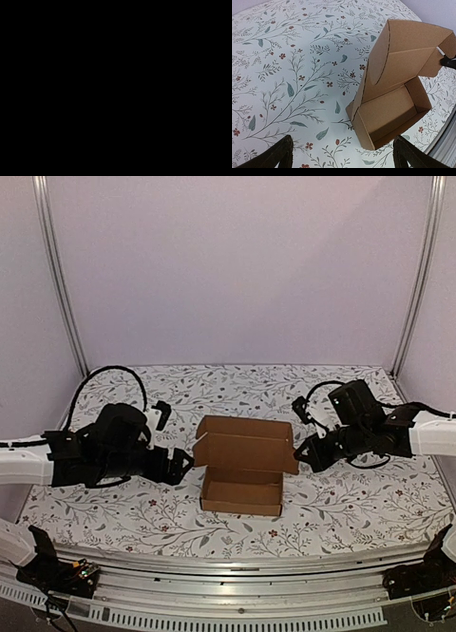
How much further along its pointing direction must the tool tip go to reach the level of the box located at x=389, y=112? Use centimetres.
Answer: 13.9 cm
How far left or right should I steer the arm to line up with the box located at x=389, y=112? Use centimetres.
Answer: Right by 10.6 cm
